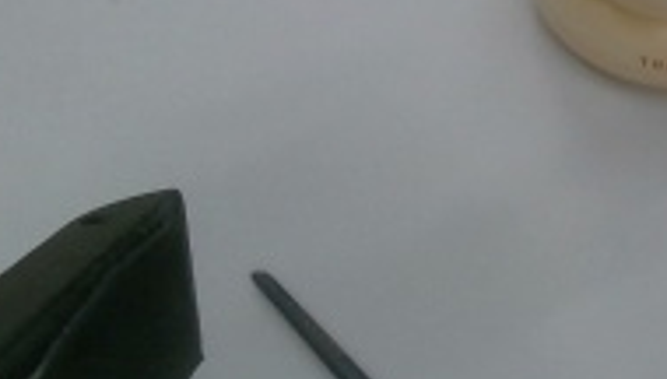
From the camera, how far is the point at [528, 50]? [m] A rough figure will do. 0.27
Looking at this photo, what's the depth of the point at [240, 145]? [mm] 267
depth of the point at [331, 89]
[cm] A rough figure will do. 27
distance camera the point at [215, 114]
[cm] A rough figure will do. 28
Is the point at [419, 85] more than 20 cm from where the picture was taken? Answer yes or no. Yes.
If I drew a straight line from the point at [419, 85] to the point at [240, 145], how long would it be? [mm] 65
